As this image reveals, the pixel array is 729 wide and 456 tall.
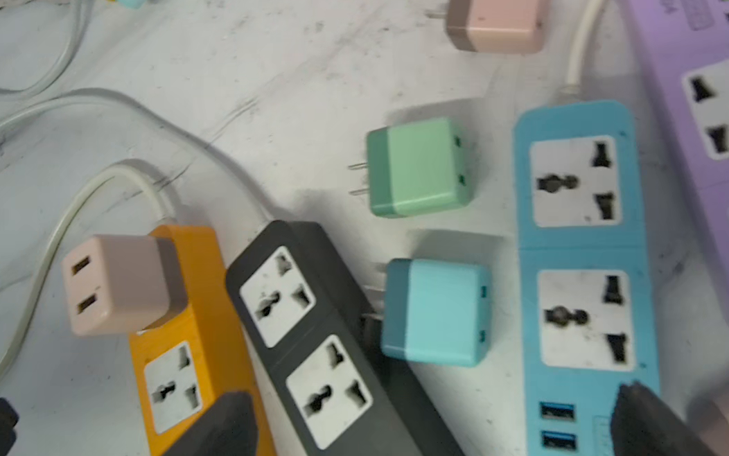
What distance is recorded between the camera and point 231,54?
1.048ft

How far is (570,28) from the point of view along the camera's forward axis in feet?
0.691

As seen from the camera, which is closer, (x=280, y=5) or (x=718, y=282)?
(x=718, y=282)

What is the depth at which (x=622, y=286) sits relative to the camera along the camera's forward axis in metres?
0.171

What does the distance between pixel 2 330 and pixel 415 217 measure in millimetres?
346

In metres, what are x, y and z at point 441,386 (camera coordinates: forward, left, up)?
(0.237, -0.038, -0.069)

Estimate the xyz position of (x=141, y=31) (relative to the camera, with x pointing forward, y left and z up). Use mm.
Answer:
(367, 169, 143)

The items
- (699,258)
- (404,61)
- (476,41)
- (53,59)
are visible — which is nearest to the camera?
(699,258)

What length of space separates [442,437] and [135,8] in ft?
1.176

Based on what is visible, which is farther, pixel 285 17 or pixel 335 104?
pixel 285 17

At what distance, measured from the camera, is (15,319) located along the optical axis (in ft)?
1.332

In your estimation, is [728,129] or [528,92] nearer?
[728,129]

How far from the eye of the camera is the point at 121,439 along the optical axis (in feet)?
1.113

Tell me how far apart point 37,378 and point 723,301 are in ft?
1.404

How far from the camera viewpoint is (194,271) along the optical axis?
0.287 metres

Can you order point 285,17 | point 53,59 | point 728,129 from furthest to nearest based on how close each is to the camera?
point 53,59
point 285,17
point 728,129

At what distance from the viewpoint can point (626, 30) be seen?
0.648 ft

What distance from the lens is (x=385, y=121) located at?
259 mm

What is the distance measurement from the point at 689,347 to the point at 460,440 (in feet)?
0.353

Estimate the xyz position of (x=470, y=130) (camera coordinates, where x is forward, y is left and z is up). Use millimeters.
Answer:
(234, -56, 48)

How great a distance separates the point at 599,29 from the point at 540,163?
0.256 feet

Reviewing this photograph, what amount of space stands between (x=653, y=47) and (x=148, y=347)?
29.0cm

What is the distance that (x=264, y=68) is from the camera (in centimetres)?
30.5
